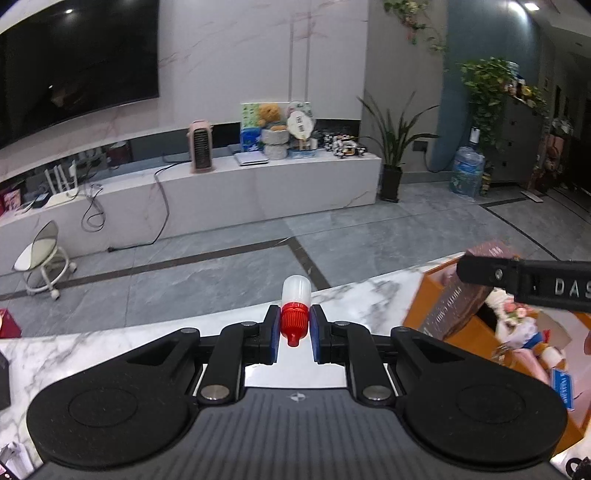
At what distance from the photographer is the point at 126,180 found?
1176mm

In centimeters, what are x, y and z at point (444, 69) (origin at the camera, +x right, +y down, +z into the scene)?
(115.6, -139.1, 159.5)

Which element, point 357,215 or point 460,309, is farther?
point 357,215

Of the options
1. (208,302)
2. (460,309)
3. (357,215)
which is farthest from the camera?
(357,215)

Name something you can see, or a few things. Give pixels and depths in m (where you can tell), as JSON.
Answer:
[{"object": "small bottle", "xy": [294, 309]}, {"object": "tabletop", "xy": [92, 351], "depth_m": 0.308}]

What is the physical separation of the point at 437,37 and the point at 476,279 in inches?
88.44

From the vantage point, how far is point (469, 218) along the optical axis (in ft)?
5.307

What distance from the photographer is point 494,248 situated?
0.164 m

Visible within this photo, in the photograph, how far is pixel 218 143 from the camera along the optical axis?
4.762 ft

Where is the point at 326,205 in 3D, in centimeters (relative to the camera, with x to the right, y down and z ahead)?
(16.9, -24.0, 156.8)

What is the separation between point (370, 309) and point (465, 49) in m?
2.441

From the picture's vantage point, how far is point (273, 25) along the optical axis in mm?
1122

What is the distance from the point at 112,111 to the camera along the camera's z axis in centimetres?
105.8

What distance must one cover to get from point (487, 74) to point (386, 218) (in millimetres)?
1629

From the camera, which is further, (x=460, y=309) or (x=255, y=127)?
(x=255, y=127)

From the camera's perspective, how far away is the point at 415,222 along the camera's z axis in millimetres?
1529

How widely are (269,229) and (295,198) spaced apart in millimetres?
223

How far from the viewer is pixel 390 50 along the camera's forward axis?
141.6cm
